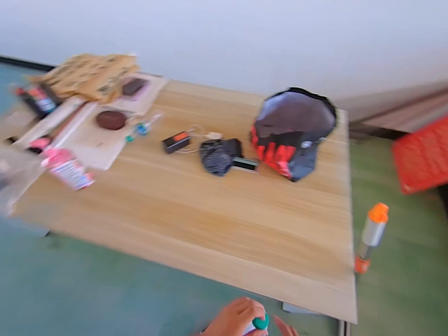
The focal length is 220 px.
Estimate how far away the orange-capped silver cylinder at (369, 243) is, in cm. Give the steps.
Edge pixels: (382, 203), (359, 273)
Real size: about 19.5 cm
Apparent size = sqrt((382 - 359)^2 + (273 - 203)^2) = 74 px
Distance = focal length * real size / apparent size = 220 * 19.5 / 74 = 58.0 cm
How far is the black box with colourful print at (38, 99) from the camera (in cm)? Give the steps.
Edge pixels: (18, 86), (46, 116)
Real size: about 20.0 cm
Apparent size = sqrt((46 - 18)^2 + (116 - 86)^2) = 41 px
Distance = focal length * real size / apparent size = 220 * 20.0 / 41 = 107.3 cm
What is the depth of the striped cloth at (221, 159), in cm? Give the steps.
Edge pixels: (200, 156), (242, 156)
Real size: about 19.8 cm
Apparent size = 242 - 200 = 42 px
Distance = focal length * real size / apparent size = 220 * 19.8 / 42 = 103.7 cm
